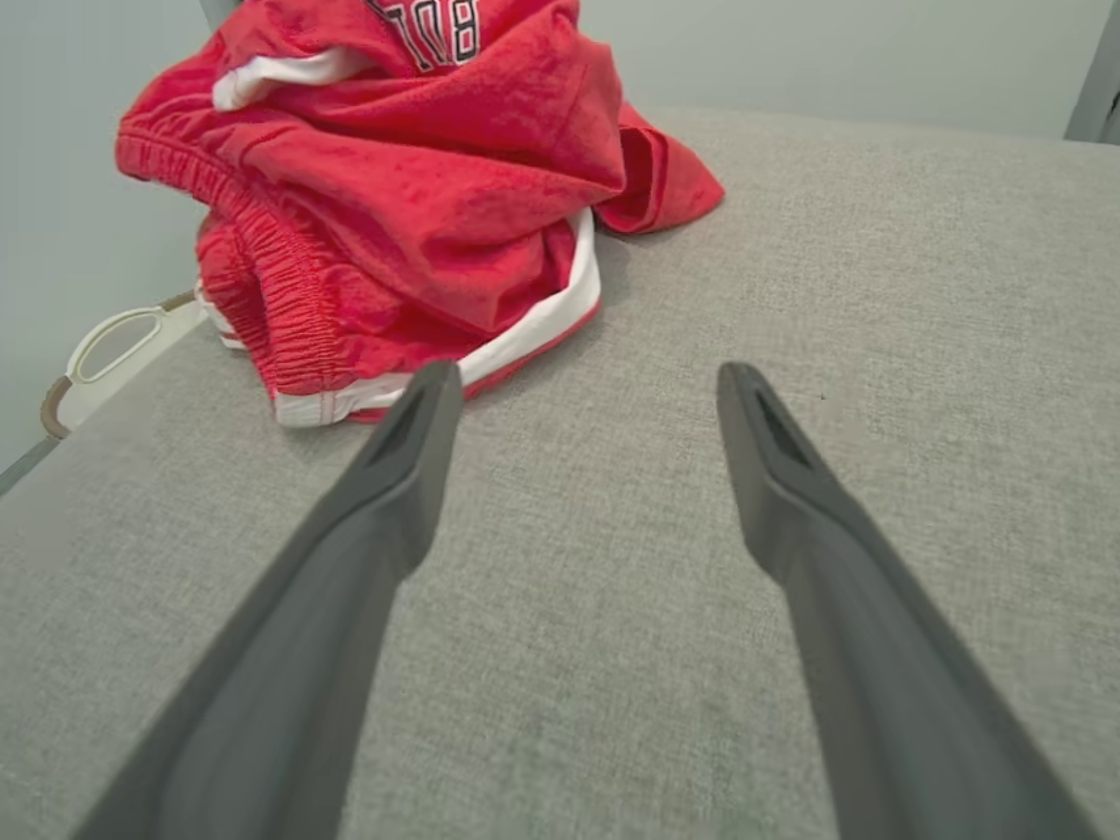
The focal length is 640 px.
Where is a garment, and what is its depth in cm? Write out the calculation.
Pixel: (397, 130)
Edge pixels: (212, 311), (577, 32)
Apparent size = √((577 − 212)² + (311 − 32)²) = 459 px
True size ≈ 16.6 cm
Distance = focal length × true size ÷ apparent size = 640 × 16.6 ÷ 459 = 23.1 cm
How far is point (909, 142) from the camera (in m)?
0.377
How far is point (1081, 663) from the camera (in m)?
0.154
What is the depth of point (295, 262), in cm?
21.9
